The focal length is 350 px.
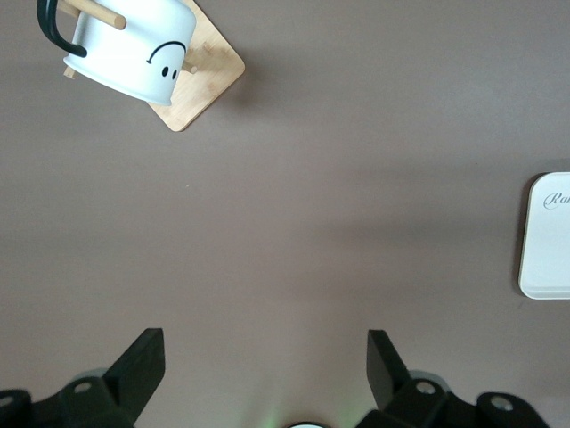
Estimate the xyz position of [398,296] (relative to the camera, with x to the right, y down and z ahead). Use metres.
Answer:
(0.200, 0.142, 0.622)

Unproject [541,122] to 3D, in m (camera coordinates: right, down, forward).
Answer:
(0.403, -0.151, 0.542)

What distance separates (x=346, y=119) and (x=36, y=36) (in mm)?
523

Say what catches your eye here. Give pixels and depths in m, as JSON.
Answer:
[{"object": "tray", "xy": [548, 235], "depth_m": 0.571}]

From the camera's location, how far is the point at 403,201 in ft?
1.912

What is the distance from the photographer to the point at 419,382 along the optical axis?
0.112m

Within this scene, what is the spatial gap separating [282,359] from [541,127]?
59.9 cm

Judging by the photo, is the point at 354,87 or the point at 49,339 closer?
the point at 354,87

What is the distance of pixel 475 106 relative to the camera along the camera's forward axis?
54.3 centimetres

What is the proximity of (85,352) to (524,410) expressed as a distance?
0.787m

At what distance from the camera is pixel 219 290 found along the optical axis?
25.16 inches

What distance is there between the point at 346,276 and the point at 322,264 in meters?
0.049

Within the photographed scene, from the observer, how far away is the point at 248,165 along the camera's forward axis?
58.5 cm

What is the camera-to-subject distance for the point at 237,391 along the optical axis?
2.252ft

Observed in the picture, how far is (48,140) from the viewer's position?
0.596m

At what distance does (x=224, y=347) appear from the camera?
66.6 centimetres

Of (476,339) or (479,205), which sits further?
(476,339)

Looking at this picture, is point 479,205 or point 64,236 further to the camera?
point 64,236
